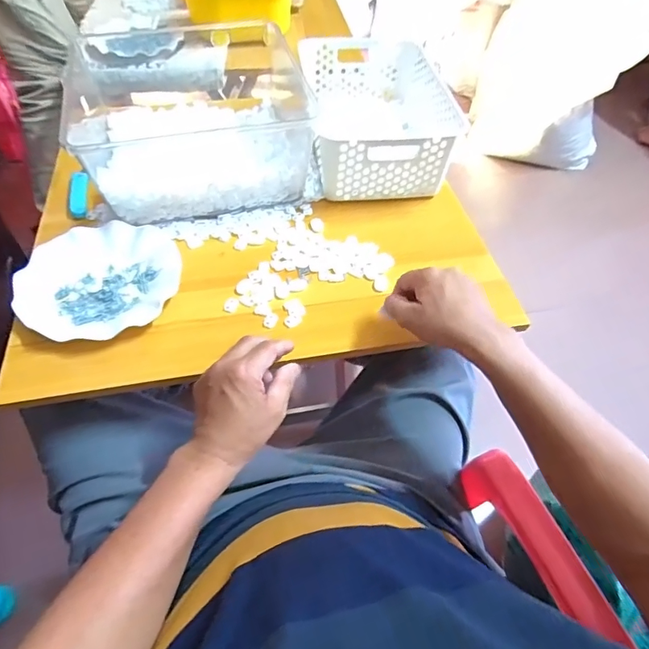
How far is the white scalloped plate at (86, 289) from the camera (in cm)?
54.6
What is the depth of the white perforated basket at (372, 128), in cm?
72.5
